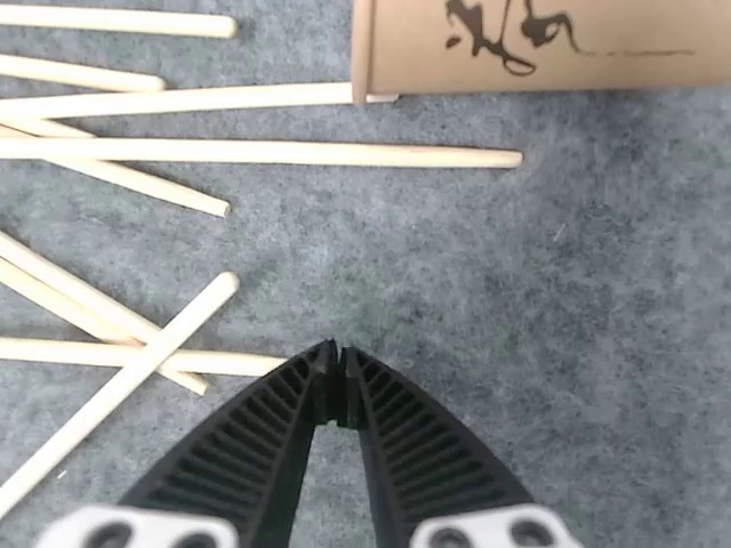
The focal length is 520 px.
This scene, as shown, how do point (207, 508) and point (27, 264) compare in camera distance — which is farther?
point (27, 264)

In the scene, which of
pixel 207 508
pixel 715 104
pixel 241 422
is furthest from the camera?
pixel 715 104

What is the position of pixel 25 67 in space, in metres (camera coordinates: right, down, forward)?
(-0.101, -0.060, 0.156)

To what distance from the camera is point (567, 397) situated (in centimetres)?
14.5

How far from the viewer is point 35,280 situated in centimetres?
15.6

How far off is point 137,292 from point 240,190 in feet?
0.143

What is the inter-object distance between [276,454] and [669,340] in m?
0.111

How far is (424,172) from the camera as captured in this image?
0.148 m

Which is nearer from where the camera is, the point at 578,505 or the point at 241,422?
the point at 241,422

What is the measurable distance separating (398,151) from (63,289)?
106mm

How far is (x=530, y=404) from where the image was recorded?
14.6 centimetres

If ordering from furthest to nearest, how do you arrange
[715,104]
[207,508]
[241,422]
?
[715,104] → [241,422] → [207,508]

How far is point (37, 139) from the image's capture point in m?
0.153

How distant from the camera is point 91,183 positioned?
156mm

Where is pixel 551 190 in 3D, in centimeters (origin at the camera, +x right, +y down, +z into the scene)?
(5.3, -2.2, 14.5)

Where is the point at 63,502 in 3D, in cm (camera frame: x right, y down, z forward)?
(-9.0, 7.1, 15.7)

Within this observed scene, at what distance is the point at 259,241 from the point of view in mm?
152

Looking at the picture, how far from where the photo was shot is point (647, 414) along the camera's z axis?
0.468 ft

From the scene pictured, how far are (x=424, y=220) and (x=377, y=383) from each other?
52mm

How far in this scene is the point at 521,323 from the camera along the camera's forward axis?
0.146 metres

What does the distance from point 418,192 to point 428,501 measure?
0.288 ft

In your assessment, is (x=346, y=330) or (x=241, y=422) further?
(x=346, y=330)

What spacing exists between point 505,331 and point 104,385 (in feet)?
0.387
